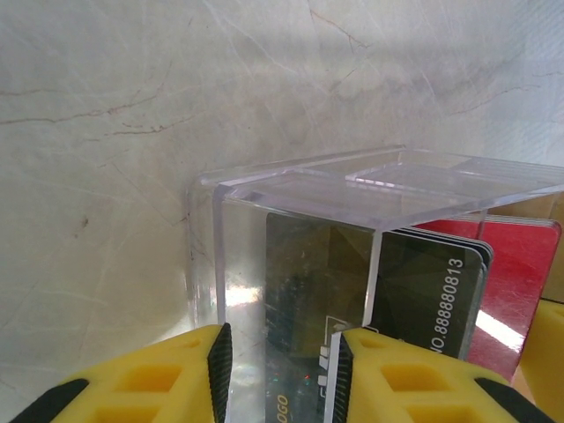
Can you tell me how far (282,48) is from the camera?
94 mm

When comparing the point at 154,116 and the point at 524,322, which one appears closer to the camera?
the point at 154,116

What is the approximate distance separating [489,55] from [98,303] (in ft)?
0.649

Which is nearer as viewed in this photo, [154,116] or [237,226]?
[154,116]

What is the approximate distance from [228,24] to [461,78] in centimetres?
12.3

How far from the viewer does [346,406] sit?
0.238 ft

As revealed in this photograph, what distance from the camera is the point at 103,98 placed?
71 millimetres

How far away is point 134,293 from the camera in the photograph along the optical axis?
0.087m

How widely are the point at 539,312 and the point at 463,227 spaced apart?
42mm

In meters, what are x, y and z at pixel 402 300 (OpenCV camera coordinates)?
(0.032, 0.022, 0.087)

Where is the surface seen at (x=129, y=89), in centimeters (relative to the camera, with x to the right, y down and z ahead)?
(-3.1, -2.6, 7.4)

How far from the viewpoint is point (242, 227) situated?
103 millimetres

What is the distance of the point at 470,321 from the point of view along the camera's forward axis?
8.2cm

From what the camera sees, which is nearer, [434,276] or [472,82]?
[434,276]

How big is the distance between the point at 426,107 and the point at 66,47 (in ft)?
0.436

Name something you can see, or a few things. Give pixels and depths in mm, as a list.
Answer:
- tray [300,189]: 105 mm

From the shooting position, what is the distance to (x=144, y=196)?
8.2 centimetres

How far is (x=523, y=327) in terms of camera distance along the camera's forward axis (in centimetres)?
10.1
